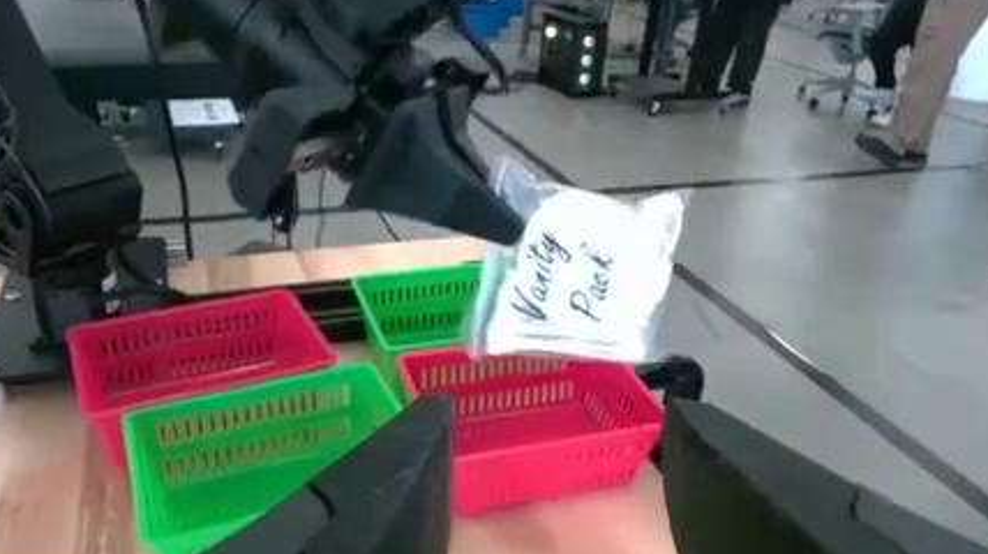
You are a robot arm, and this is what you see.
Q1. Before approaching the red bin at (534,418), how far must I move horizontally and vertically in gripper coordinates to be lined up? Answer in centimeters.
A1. right: 2.1 cm; down: 21.9 cm

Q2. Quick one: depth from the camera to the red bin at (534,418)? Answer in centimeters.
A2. about 54.3 cm

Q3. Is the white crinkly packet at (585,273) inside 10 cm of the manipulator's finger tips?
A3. no

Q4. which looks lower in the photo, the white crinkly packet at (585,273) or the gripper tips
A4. the gripper tips

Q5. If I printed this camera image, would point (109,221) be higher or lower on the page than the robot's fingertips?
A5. higher

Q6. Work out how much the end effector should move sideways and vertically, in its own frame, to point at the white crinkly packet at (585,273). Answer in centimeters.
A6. right: 3.2 cm; down: 5.5 cm

